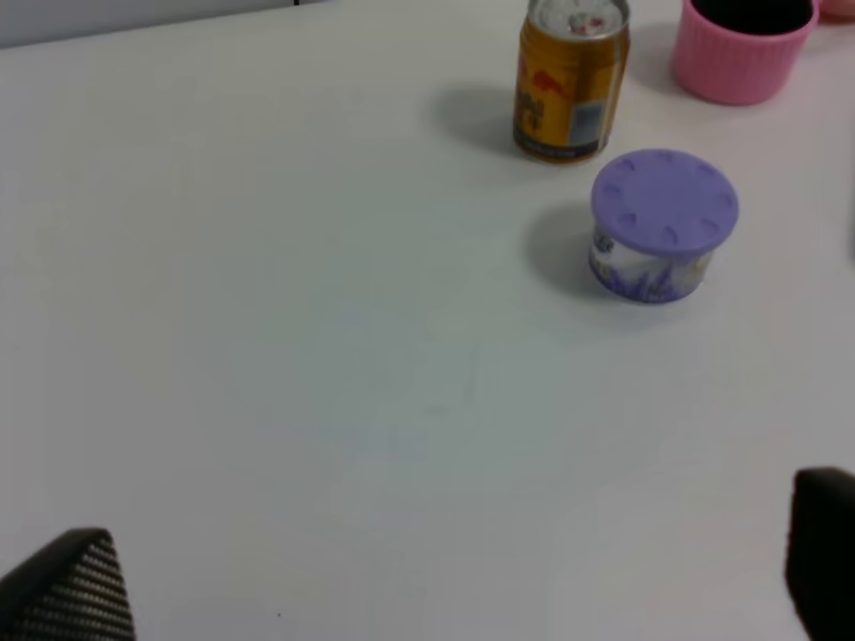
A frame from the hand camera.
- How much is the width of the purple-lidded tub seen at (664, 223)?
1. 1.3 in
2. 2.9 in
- 2
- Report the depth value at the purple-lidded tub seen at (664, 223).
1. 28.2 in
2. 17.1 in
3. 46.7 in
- 2
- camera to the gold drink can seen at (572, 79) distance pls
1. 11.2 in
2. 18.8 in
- 2
